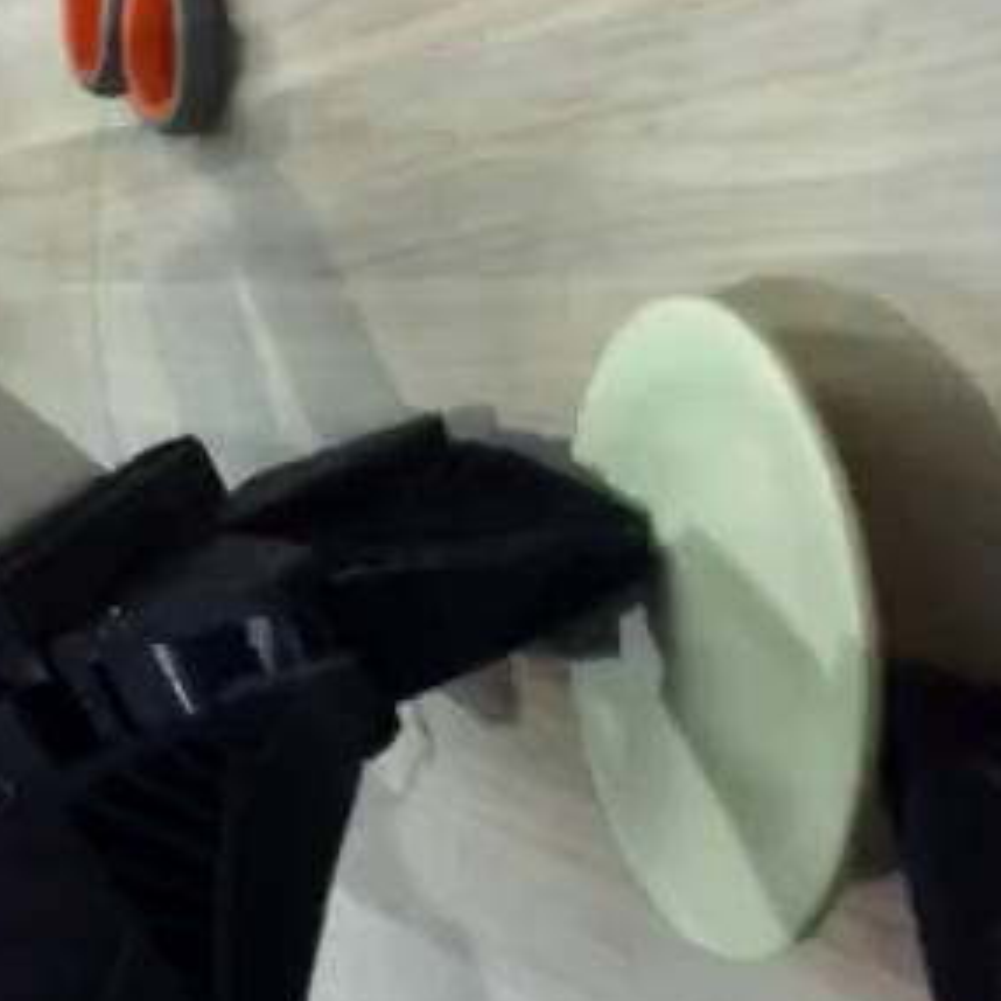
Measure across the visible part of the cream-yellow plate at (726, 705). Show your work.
Physical size ≈ 11.3 cm
Opposite edges: (720, 953), (730, 309)
Apparent size = sqrt((730 - 720)^2 + (953 - 309)^2) = 644 px
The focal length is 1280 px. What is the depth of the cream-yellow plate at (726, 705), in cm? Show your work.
Distance from the camera = focal length * physical size / apparent size = 1280 * 11.3 / 644 = 22.5 cm
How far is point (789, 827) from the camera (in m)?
0.206
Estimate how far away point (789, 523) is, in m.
0.197
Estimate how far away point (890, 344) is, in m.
0.213
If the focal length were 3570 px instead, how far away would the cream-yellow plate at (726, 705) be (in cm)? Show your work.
Distance from the camera = focal length * physical size / apparent size = 3570 * 11.3 / 644 = 62.6 cm
